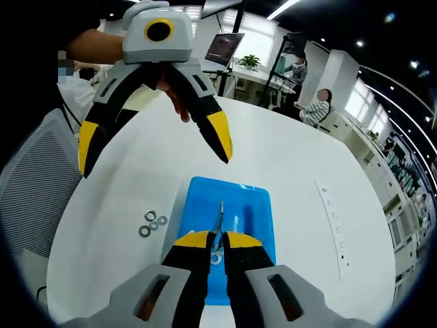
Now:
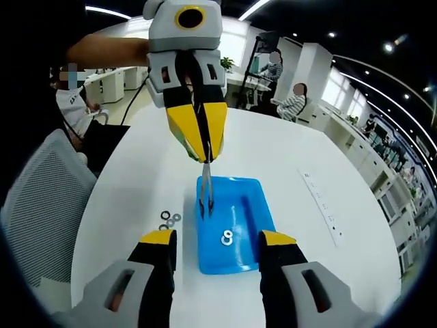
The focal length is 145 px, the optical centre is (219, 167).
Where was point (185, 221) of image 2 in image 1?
[171, 226]
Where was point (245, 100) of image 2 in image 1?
[268, 100]
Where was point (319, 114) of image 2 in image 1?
[341, 125]
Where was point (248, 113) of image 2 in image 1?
[270, 114]
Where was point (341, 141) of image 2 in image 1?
[360, 155]
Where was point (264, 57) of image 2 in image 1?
[291, 57]
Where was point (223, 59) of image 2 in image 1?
[249, 57]
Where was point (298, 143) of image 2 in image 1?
[318, 151]
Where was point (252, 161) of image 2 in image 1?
[265, 166]
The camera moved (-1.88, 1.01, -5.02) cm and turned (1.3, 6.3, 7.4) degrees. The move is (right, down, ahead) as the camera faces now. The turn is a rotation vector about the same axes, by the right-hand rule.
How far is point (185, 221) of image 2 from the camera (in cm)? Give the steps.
Match in image 1: (171, 226)
Lens distortion: too large to triangulate
Depth by eye ≈ 24.2 cm
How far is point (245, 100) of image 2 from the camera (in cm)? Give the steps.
Match in image 1: (268, 100)
Lens distortion: too large to triangulate
Depth by eye ≈ 219.9 cm
